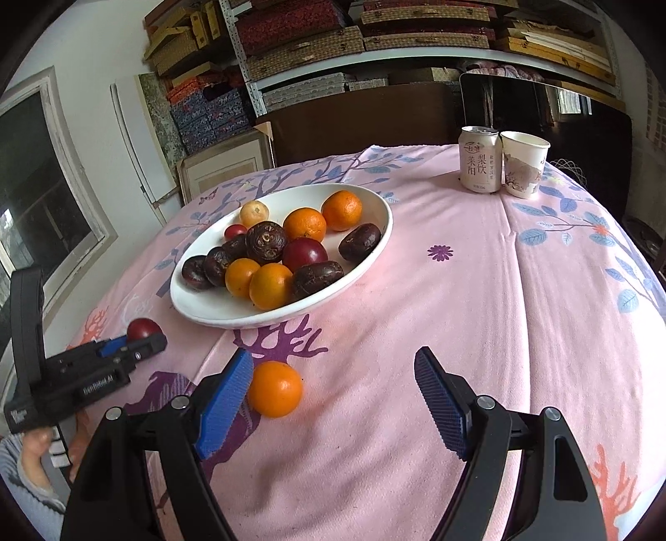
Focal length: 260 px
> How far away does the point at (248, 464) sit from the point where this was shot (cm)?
13.1
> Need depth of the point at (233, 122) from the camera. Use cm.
110.9
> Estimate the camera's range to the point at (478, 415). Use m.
0.065
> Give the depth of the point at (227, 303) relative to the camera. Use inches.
9.5
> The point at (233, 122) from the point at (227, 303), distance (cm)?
131.4
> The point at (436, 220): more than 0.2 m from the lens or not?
yes
